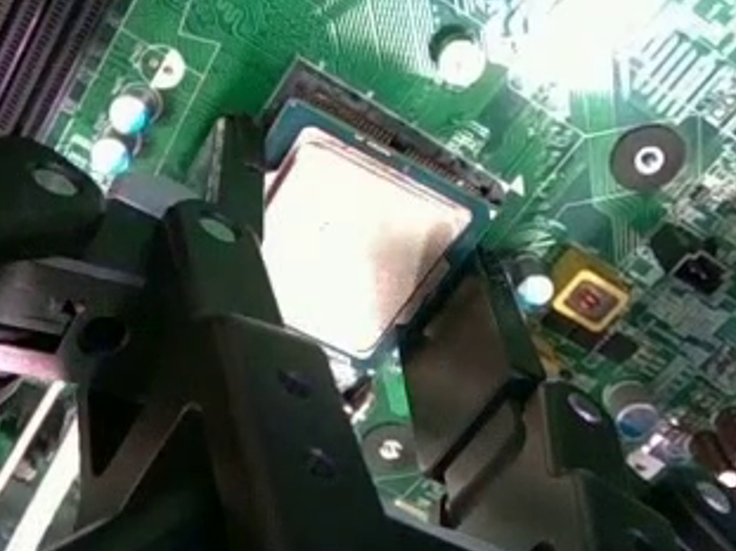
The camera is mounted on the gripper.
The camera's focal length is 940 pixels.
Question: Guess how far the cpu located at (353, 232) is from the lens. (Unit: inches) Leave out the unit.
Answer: 6.0

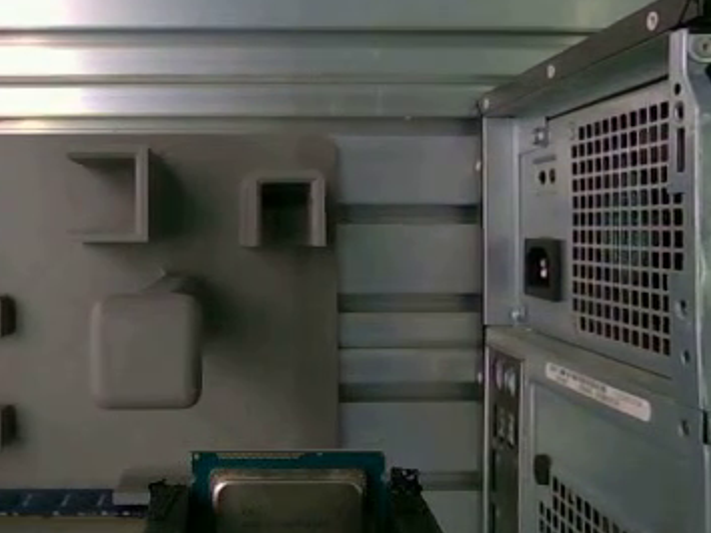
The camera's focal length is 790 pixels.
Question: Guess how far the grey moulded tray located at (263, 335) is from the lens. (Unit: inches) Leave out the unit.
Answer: 13.8

